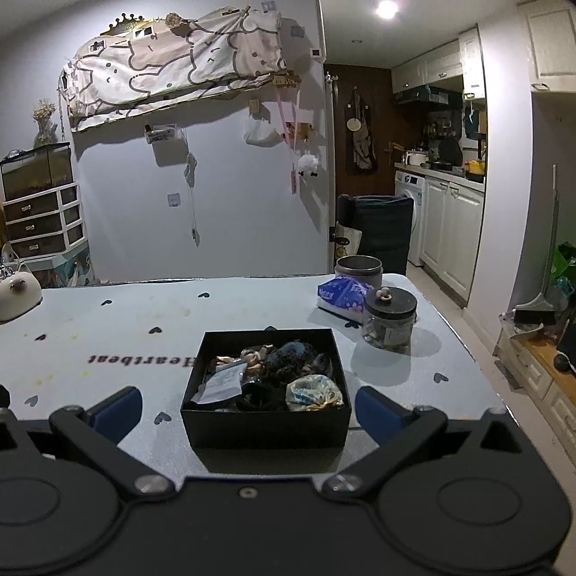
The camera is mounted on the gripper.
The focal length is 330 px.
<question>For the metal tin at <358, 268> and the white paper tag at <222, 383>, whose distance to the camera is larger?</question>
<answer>the metal tin</answer>
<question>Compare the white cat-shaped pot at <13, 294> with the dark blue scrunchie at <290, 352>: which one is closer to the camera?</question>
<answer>the dark blue scrunchie</answer>
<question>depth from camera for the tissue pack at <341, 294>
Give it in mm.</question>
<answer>646mm</answer>
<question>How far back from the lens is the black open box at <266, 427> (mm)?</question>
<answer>361mm</answer>
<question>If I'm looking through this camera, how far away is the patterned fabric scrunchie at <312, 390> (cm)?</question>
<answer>38.7cm</answer>
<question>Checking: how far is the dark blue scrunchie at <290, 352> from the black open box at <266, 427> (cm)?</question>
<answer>13.4cm</answer>
